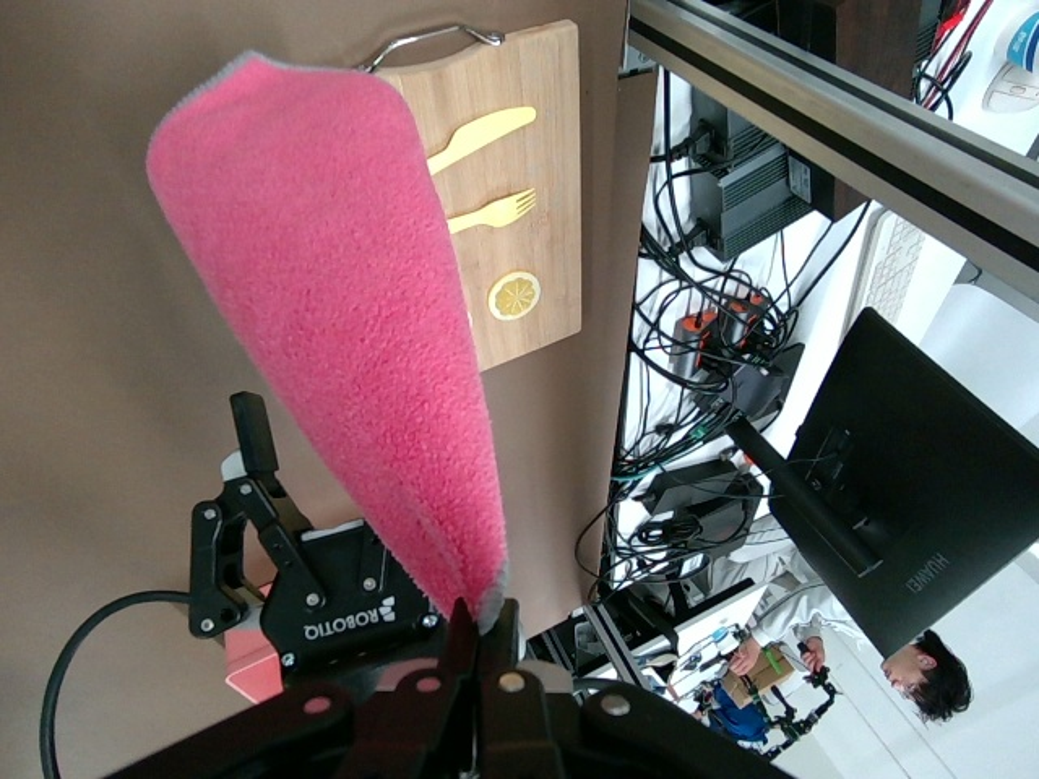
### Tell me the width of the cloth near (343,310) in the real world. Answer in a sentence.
The true width of the cloth near (343,310) is 5.9 centimeters.

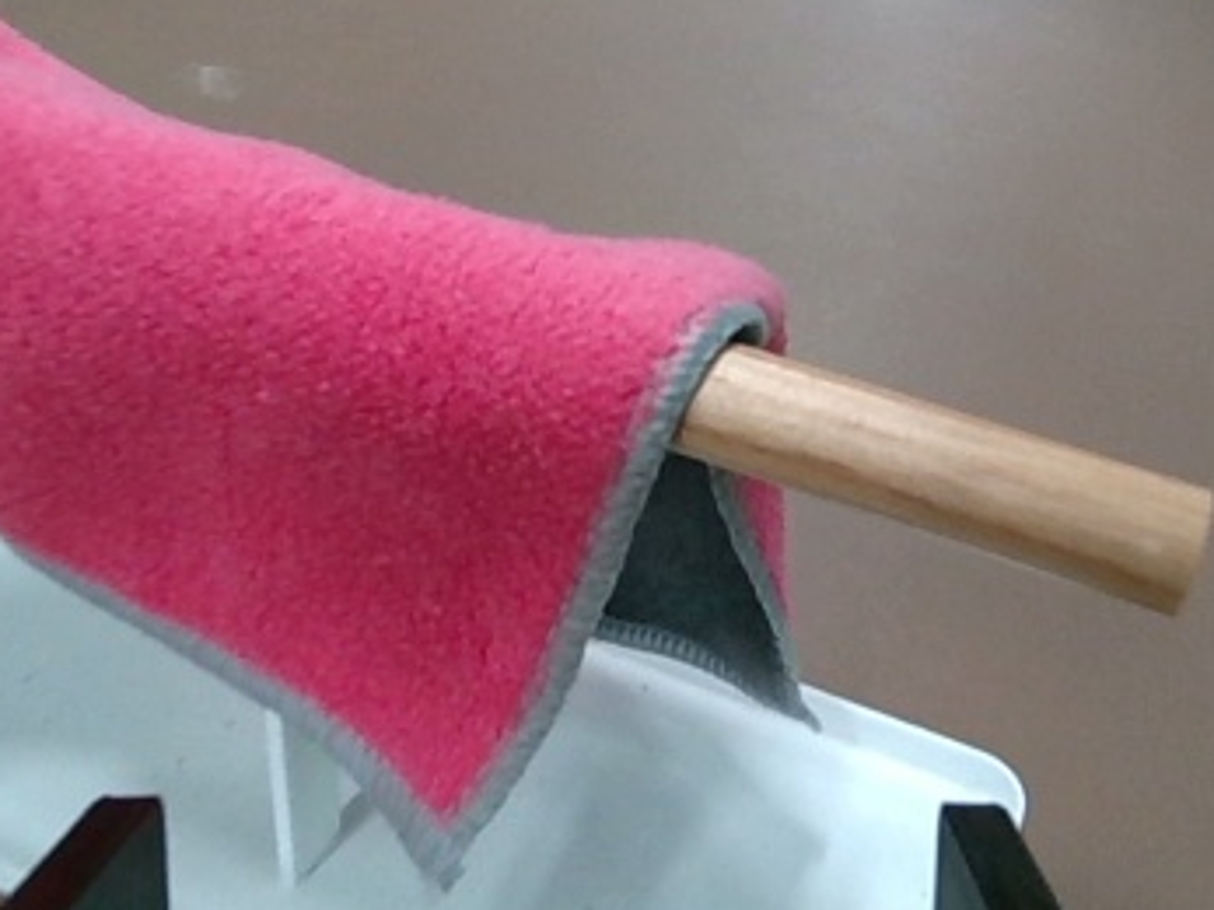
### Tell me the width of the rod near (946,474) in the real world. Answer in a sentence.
The true width of the rod near (946,474) is 1.4 centimeters.

